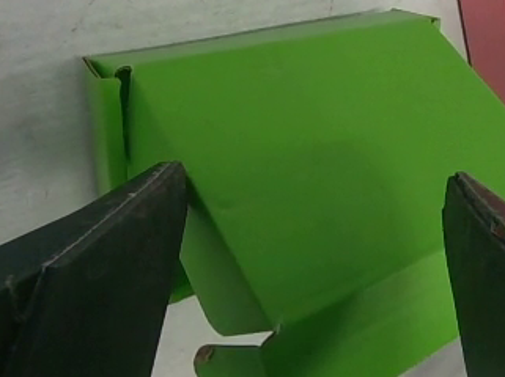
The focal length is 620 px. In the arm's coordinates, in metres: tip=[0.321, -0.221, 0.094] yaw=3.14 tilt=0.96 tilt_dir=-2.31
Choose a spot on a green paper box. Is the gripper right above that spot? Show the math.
Green paper box: at (321, 134)
Going straight down, the gripper lands at: (280, 169)
Error right in the image ≈ 0.019 m
Error up in the image ≈ 0.004 m
Image right, in the arm's axes = (cos(yaw), sin(yaw)) = (cos(3.14), sin(3.14)) = (-1.000, 0.002)
Image up, in the arm's axes = (-sin(yaw), cos(yaw)) = (-0.002, -1.000)
Move = error right × image right + error up × image up = 0.019 × (-1.000, 0.002) + 0.004 × (-0.002, -1.000) = (-0.019, -0.004) m
Goal = tip + move = (0.321, -0.221) + (-0.019, -0.004) = (0.302, -0.225) m
Length of the move = √((-0.019)² + (-0.004)²) = 0.019 m
Lined up (within 0.02 m)? 0.019 < 0.02, so yes
